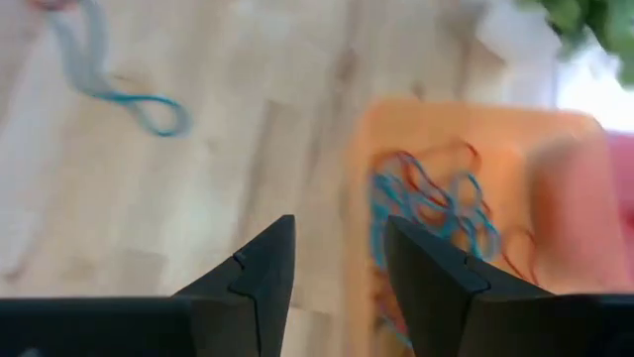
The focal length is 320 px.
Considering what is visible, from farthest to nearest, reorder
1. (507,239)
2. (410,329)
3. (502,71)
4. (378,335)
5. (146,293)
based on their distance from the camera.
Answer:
(502,71) → (507,239) → (378,335) → (146,293) → (410,329)

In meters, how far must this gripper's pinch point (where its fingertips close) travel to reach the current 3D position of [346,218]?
0.150

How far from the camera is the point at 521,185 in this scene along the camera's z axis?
11.34 inches

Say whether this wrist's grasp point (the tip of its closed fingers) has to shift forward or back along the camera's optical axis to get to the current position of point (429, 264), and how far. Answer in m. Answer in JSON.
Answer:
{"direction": "back", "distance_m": 0.034}

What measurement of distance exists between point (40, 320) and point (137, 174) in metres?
0.229

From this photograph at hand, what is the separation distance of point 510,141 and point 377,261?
0.157 m

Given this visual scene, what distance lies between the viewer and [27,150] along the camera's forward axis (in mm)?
228

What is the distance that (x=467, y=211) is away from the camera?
274 mm

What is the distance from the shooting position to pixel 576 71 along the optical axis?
32.2cm

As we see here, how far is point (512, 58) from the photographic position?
297mm

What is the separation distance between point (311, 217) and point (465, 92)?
0.602 feet

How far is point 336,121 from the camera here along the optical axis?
271 mm

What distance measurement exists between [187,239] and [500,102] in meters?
0.298

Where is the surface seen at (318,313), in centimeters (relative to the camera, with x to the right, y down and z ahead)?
(0.2, 10.3, 24.3)

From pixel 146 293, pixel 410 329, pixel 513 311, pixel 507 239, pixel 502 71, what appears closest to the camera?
pixel 513 311

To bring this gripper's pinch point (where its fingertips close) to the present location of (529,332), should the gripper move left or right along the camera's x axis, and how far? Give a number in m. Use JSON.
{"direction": "right", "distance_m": 0.021}

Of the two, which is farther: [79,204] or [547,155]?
[547,155]

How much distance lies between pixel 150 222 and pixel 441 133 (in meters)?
0.236

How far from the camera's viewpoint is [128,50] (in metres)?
0.251

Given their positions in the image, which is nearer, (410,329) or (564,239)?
(410,329)

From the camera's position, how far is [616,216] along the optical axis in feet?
0.857

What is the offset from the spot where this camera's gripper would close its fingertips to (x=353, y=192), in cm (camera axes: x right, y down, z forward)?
(2.0, -0.6, 15.3)

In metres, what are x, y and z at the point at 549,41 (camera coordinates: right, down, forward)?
(0.183, -0.106, 0.250)

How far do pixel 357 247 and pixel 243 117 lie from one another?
13.7cm

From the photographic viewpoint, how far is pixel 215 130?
25.3 centimetres

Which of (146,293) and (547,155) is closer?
(146,293)

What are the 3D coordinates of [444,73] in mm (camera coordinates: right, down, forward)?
(119, -94, 296)
